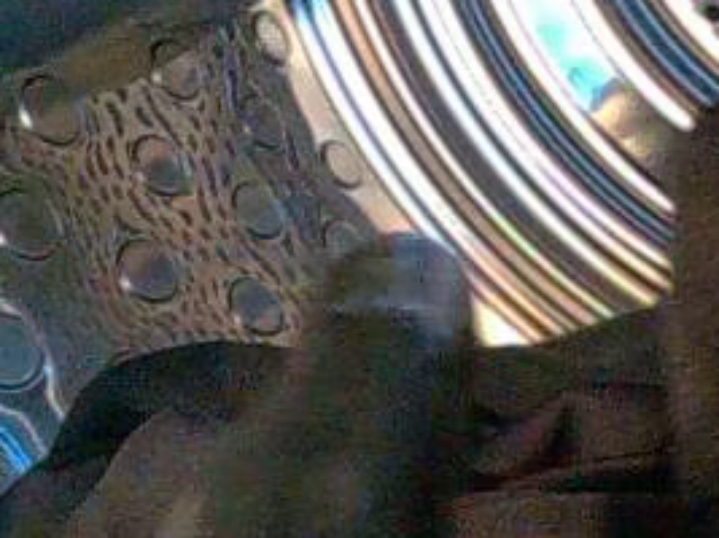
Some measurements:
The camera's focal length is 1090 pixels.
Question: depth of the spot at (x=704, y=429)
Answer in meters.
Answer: 0.085 m

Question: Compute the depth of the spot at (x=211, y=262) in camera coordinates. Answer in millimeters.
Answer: 412 mm

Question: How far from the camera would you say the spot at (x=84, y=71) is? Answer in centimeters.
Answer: 39.8 cm

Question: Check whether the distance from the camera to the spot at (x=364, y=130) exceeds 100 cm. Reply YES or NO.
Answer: NO

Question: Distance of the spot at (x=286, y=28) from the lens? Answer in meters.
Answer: 0.472 m

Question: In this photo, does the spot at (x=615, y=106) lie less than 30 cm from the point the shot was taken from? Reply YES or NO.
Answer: NO

